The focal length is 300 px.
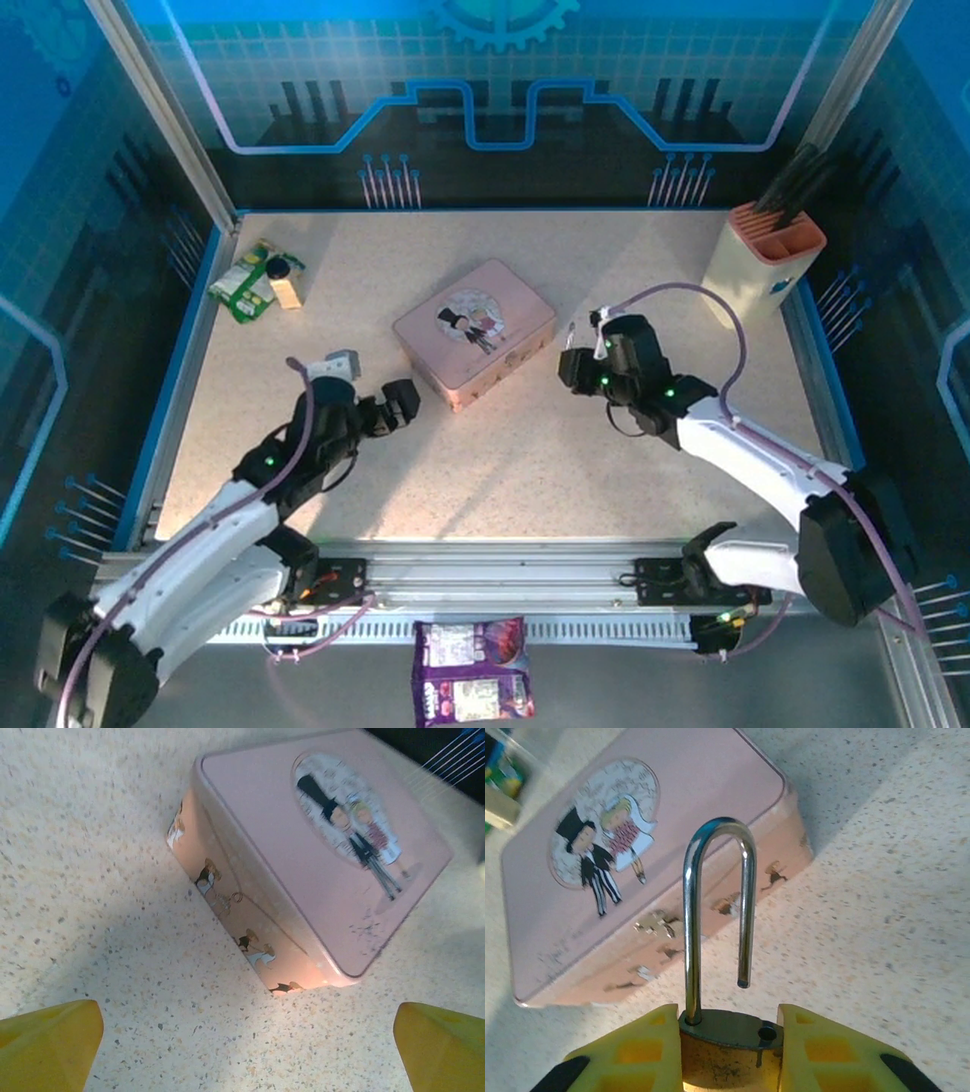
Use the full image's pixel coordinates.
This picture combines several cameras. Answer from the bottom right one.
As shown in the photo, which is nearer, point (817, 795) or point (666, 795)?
point (666, 795)

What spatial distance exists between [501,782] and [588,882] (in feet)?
1.43

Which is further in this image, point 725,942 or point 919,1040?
point 725,942

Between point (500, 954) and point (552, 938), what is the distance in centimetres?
24.4

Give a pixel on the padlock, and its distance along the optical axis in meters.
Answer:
(724, 1045), 0.077 meters

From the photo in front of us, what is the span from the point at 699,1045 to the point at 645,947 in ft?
0.49

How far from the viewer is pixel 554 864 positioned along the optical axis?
24.4cm

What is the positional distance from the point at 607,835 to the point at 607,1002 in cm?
14.4

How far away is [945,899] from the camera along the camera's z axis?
193 mm

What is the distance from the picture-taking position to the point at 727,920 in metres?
0.25

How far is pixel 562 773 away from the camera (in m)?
0.47

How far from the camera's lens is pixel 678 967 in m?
0.26

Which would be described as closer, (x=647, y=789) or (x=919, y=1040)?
(x=919, y=1040)

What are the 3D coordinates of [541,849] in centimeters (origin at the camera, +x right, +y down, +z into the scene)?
(-16.5, -5.6, 26.0)

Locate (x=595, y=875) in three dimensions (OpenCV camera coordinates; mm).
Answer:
(-98, -28, 217)

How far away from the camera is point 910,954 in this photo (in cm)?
19.2

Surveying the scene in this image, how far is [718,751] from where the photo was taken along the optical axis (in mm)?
201

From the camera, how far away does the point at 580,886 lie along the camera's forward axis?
221 millimetres
